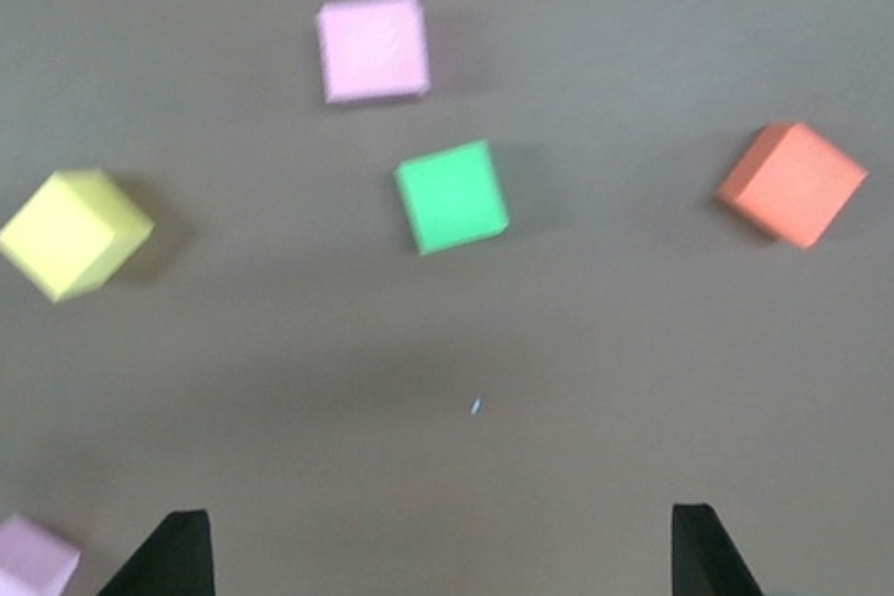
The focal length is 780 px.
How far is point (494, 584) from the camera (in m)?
0.621
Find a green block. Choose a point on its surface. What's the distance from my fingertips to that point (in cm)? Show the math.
Where the fingertips would meet: pixel (442, 520), depth ≈ 16.4 cm
Green block: pixel (452, 196), depth ≈ 52.9 cm
Forward = object depth - fingertip depth = 52.9 - 16.4 = 36.5 cm
Right of the fingertips ≈ -1.8 cm
Down from the fingertips ≈ -8.7 cm
Distance = sqrt(forward^2 + right^2 + down^2) = sqrt(36.5^2 + (-1.8)^2 + (-8.7)^2) = 37.6 cm
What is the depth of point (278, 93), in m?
0.583
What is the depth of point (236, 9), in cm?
57.6
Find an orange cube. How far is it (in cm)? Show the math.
Position in the image: (792, 182)
Opposite edges: (745, 149), (835, 217)
Size in pixels = sqrt((835 - 745)^2 + (217 - 149)^2) = 113 px
Physical size ≈ 7.9 cm
Depth = focal length * physical size / size in pixels = 780 * 7.9 / 113 = 54.5 cm
